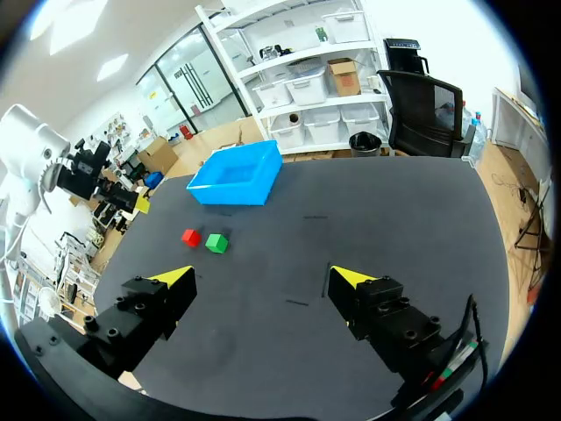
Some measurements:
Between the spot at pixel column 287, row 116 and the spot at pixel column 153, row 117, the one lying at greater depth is the spot at pixel column 153, row 117.
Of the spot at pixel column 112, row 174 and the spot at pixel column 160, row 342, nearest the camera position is the spot at pixel column 160, row 342.
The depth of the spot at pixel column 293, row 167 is 0.47 m.
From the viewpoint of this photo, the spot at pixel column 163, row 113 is 3.71 m away.
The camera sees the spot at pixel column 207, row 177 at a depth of 0.53 m.
